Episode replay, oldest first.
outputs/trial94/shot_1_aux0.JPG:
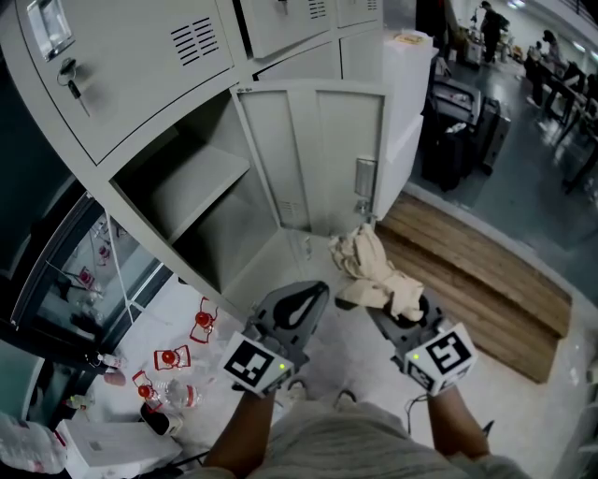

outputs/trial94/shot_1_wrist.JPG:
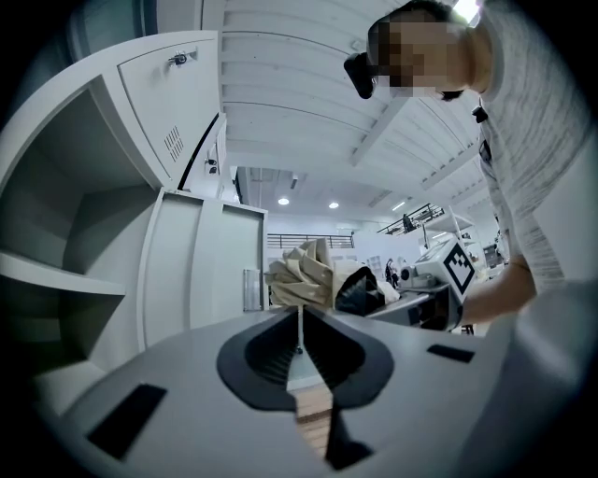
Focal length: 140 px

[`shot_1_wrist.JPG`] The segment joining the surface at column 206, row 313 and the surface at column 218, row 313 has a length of 0.03 m.
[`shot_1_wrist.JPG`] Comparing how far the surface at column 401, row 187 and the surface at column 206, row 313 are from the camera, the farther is the surface at column 401, row 187.
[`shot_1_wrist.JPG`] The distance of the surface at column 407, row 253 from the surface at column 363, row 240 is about 1.87 m.
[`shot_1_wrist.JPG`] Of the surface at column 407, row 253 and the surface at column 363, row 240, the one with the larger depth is the surface at column 363, row 240.
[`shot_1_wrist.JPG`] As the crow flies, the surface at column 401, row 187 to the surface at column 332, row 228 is 3.21 m.
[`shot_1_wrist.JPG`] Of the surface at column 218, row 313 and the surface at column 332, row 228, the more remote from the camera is the surface at column 332, row 228.
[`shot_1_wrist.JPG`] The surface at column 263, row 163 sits 1.58 m from the camera.
